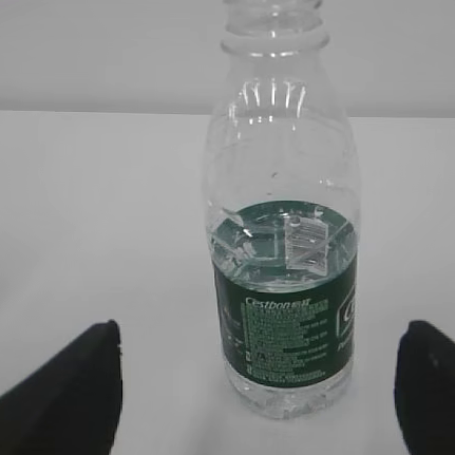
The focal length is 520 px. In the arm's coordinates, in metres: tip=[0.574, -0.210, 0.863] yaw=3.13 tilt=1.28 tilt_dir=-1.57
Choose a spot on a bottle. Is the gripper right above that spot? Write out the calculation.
Bottle: at (282, 183)
Where the gripper would land: below the image
Offset right in the image: about 0.010 m
Offset up in the image: about 0.067 m
Image right, in the arm's axes = (cos(yaw), sin(yaw)) = (cos(3.13), sin(3.13)) = (-1.000, 0.012)
Image up, in the arm's axes = (-sin(yaw), cos(yaw)) = (-0.012, -1.000)
Move = offset right * image right + offset up * image up = 0.010 * (-1.000, 0.012) + 0.067 * (-0.012, -1.000) = (-0.011, -0.067) m
Target = tip + move = (0.574, -0.210) + (-0.011, -0.067) = (0.563, -0.277) m
Distance to move = sqrt((-0.011)^2 + (-0.067)^2) = 0.068 m
Lined up (within 0.02 m)? 0.068 >= 0.02, so no
